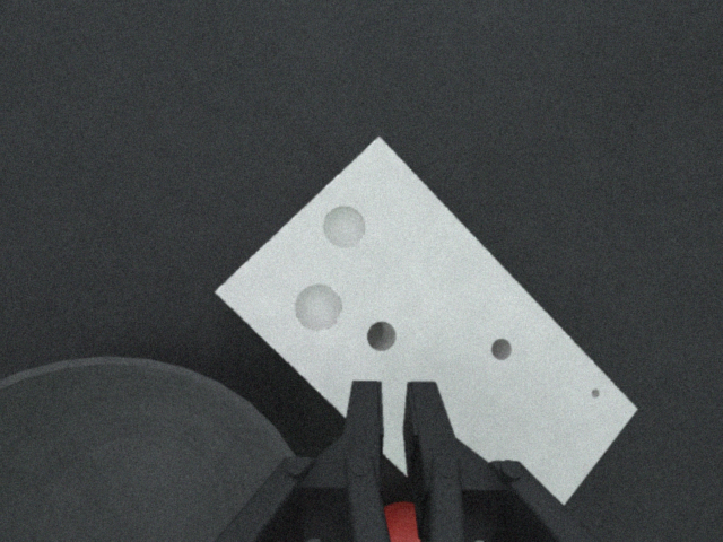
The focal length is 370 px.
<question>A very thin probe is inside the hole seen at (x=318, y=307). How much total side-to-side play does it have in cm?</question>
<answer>2.0</answer>
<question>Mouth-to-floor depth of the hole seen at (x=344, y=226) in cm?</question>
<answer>0.4</answer>
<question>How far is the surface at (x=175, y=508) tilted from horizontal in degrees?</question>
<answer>0</answer>
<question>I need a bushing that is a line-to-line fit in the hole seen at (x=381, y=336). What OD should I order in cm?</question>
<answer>1.3</answer>
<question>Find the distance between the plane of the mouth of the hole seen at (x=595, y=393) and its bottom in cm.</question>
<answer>0.4</answer>
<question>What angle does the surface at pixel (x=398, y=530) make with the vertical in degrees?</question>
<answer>26</answer>
